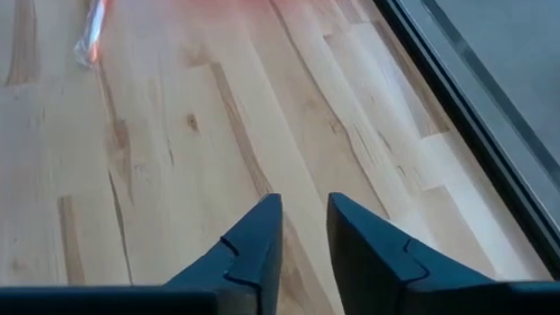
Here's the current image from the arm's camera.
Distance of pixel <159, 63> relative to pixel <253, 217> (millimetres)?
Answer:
Estimated: 340 millimetres.
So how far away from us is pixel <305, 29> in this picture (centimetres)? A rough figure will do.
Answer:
Approximately 44 centimetres.
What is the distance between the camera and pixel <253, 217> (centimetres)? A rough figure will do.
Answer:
The camera is 9 centimetres from pixel <253, 217>.
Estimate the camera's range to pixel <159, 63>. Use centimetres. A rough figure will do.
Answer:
That's 38 centimetres.
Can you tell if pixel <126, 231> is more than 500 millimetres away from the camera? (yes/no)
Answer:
No.
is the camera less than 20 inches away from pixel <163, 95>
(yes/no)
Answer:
Yes.
